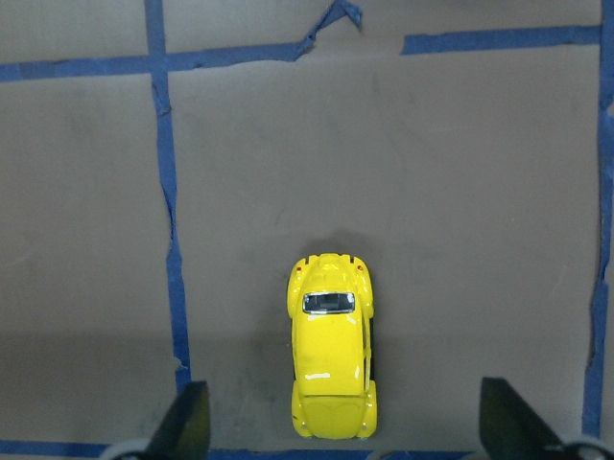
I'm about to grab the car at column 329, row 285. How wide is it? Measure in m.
~0.042 m.
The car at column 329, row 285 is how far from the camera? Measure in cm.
~22.9 cm.
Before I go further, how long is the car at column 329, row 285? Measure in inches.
~3.8 in.
